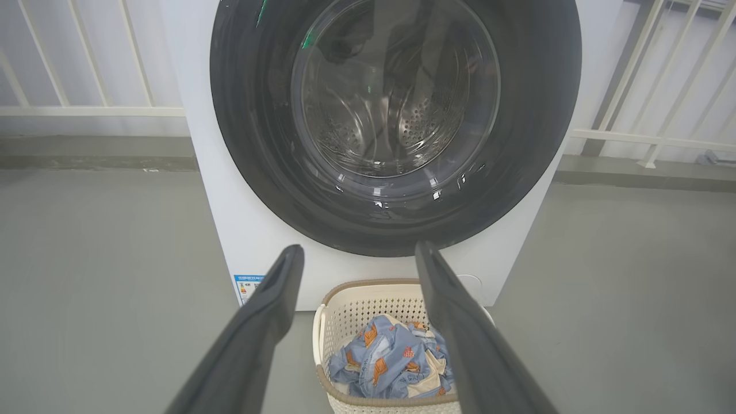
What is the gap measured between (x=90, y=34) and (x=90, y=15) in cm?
6.9

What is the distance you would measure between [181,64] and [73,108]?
1229 millimetres

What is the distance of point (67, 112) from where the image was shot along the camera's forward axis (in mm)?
1108

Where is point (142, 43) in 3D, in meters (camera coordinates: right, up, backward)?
(-0.834, 0.589, -1.018)

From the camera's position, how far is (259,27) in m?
0.32

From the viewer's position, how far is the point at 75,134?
4.055ft

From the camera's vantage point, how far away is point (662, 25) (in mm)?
1058

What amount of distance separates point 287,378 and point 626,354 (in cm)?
70.7

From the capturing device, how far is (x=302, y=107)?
1.351 feet

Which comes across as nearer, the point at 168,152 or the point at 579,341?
the point at 579,341

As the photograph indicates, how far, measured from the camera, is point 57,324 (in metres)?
0.57

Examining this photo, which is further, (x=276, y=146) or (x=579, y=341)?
(x=579, y=341)

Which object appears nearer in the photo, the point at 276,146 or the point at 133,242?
the point at 276,146

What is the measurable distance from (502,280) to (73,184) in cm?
151.3

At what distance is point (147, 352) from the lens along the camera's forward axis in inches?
21.22

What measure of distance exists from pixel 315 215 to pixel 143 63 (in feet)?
3.70

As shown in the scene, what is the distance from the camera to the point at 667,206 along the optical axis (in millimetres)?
1185

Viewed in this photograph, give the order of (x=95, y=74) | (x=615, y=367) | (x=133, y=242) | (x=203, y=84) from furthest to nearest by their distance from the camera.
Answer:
(x=95, y=74), (x=133, y=242), (x=615, y=367), (x=203, y=84)

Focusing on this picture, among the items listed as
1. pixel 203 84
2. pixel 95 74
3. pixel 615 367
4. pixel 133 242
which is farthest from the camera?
pixel 95 74

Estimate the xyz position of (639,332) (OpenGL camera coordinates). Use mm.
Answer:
(636, -304, -634)

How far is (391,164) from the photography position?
0.50m

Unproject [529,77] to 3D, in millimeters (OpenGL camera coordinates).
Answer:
(213, 164, -367)

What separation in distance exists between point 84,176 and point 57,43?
0.51 metres
